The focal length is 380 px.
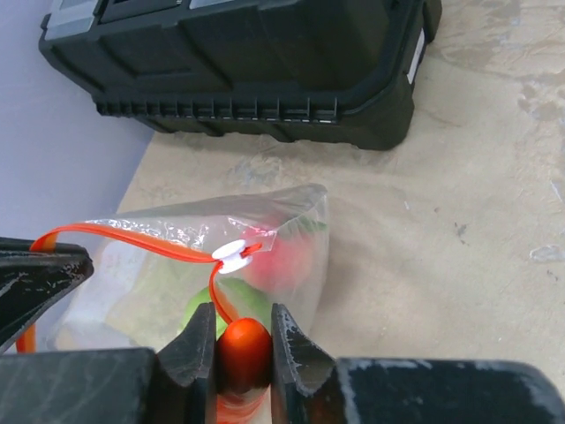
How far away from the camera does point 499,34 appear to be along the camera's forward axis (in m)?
0.383

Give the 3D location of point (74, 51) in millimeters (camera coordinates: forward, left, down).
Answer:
(404, 230, -177)

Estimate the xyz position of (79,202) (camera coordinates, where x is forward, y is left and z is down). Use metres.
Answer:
(0.562, 0.311, -0.014)

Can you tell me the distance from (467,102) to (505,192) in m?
0.096

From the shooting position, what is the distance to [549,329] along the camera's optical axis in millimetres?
295

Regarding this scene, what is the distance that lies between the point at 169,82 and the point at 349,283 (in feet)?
0.885

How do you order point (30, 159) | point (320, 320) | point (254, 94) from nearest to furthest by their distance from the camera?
1. point (254, 94)
2. point (320, 320)
3. point (30, 159)

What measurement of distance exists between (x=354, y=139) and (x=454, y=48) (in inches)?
5.50

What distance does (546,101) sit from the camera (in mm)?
345

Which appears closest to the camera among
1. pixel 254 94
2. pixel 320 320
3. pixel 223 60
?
pixel 223 60

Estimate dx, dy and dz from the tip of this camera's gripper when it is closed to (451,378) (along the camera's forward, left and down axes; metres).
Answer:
(-0.112, -0.028, -0.024)

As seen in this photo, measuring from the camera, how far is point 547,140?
33.4 centimetres

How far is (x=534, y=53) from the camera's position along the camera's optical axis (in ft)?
1.188

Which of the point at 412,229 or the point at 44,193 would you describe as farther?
the point at 44,193

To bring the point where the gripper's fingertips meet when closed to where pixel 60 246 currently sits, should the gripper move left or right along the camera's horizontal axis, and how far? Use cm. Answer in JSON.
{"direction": "left", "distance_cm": 9.8}

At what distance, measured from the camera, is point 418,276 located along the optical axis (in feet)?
1.148

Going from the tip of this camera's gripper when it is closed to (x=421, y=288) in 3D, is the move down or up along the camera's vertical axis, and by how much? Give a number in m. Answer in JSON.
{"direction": "down", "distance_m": 0.029}

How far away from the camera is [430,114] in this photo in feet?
1.286

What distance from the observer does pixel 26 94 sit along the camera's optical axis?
1.537 ft

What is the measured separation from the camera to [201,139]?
21.57 inches

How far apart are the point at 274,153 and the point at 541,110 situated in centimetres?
26.6

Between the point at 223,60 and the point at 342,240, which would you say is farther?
the point at 342,240

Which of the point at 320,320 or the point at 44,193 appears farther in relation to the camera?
the point at 44,193

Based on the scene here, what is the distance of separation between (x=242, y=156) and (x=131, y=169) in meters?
0.227

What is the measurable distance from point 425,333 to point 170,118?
13.30 inches

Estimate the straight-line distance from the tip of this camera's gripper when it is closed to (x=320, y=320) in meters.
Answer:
0.250

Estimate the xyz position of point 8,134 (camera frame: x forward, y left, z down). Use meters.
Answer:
(0.465, 0.354, -0.100)
